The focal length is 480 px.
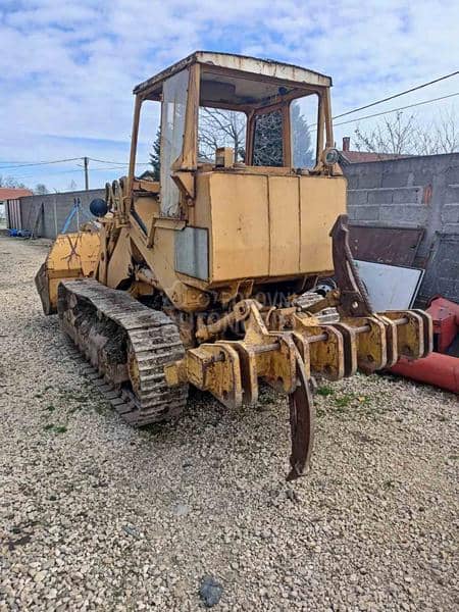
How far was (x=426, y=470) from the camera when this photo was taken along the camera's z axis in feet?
10.9

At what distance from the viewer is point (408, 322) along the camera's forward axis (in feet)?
10.7

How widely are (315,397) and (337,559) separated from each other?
2043 millimetres

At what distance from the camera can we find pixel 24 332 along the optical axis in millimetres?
6746

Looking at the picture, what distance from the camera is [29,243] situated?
75.7 feet

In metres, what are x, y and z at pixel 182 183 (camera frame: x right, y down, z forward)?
(-0.32, -0.82, 3.18)

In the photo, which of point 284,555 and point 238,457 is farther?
point 238,457

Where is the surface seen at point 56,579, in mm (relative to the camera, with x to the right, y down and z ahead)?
(-865, 1370, 2383)

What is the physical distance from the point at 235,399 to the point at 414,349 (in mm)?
1408

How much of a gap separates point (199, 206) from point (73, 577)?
7.41ft

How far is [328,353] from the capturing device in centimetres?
298

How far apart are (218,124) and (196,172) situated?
3.80 meters

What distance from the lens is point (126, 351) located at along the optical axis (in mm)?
4012

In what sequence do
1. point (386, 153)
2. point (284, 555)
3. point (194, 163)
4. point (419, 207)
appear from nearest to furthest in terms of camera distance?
point (284, 555)
point (194, 163)
point (419, 207)
point (386, 153)

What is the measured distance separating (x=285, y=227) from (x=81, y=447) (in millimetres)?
2246

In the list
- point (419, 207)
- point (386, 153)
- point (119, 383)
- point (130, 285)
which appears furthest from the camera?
point (386, 153)

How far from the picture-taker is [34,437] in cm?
375

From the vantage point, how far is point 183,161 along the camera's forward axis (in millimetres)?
3229

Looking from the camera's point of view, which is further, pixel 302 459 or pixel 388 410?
pixel 388 410

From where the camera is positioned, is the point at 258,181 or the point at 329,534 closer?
the point at 329,534

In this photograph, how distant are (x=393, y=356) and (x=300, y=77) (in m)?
2.21

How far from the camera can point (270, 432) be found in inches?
149

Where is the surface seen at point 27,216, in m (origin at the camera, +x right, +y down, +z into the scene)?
(-11.92, -5.26, 28.05)
